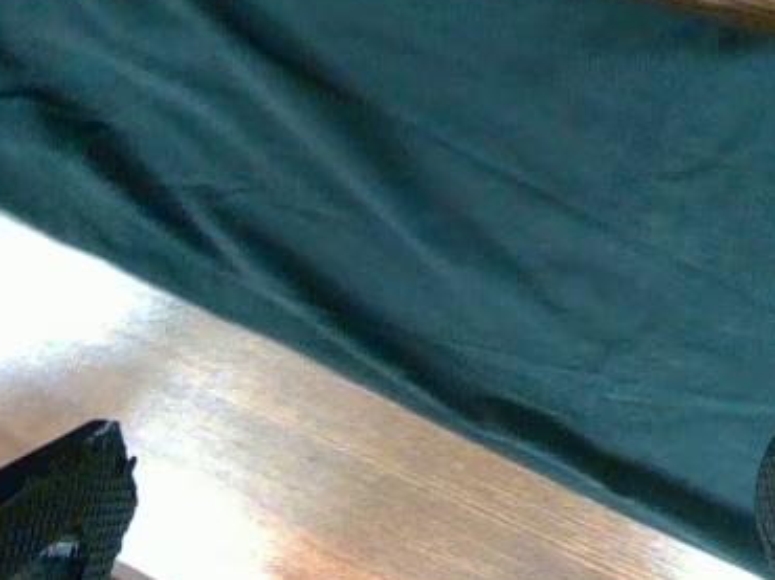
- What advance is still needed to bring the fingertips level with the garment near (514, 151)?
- 16.8 centimeters
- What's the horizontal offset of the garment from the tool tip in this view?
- 2.5 centimeters to the right
